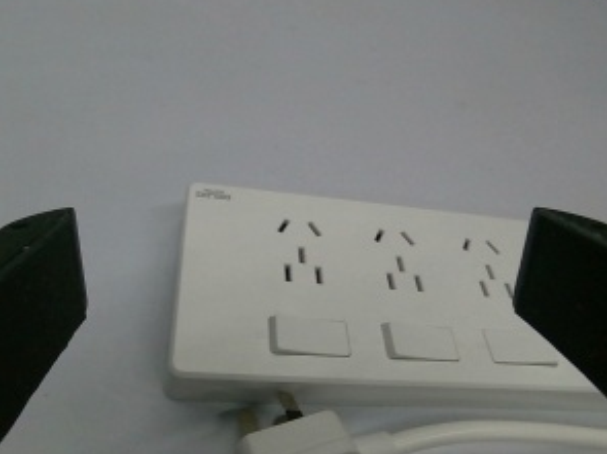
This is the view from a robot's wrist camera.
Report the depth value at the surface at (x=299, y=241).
around 19.1 centimetres

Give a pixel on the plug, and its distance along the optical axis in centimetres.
(x=291, y=440), 13.5 centimetres

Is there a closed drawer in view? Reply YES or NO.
NO

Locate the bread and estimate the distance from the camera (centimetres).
bread not visible

